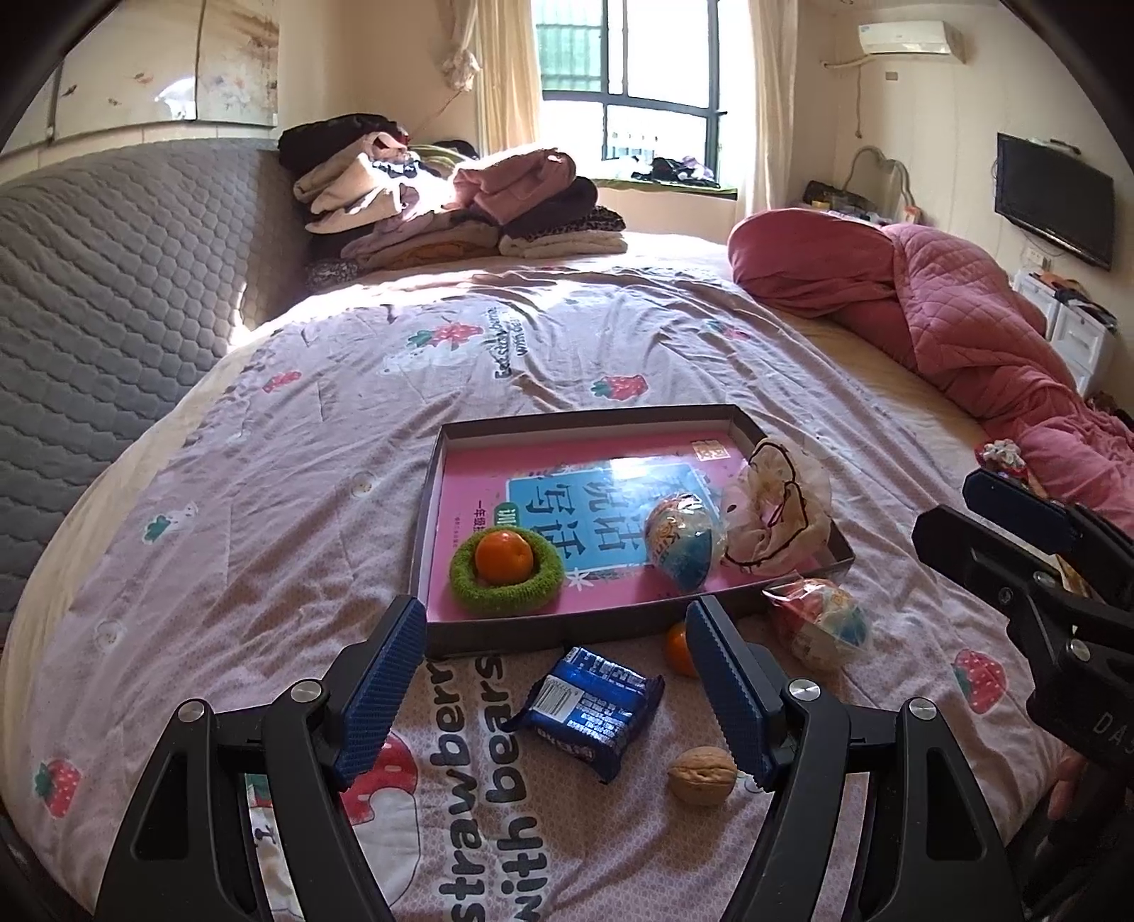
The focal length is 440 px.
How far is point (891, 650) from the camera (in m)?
0.225
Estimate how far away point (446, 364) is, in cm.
55.4
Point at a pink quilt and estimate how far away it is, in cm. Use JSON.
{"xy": [904, 302], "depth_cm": 58.6}
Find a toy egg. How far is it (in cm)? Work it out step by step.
Pixel: (682, 530)
Edge pixels: (657, 568), (711, 511)
Size in pixels = √((711 − 657)² + (568 − 511)²) = 79 px
True size ≈ 5.0 cm
Depth = focal length × true size ÷ size in pixels = 440 × 5.0 ÷ 79 = 27.8 cm
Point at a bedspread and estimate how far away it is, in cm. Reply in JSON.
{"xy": [254, 558], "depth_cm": 29.4}
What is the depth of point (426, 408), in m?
0.463
